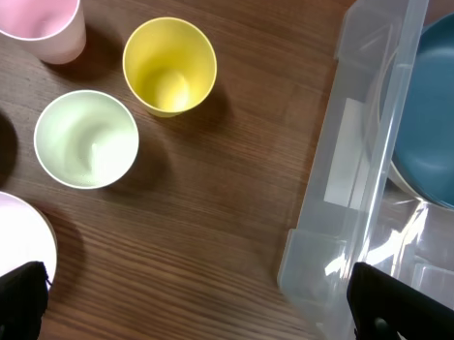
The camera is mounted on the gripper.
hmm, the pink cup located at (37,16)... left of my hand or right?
left

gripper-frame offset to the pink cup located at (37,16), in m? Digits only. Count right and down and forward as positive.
-0.164, -0.069, 0.277

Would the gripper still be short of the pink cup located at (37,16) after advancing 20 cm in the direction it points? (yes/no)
Yes

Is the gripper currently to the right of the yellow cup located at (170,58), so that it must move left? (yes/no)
Yes

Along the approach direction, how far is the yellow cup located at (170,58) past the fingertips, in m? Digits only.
0.259

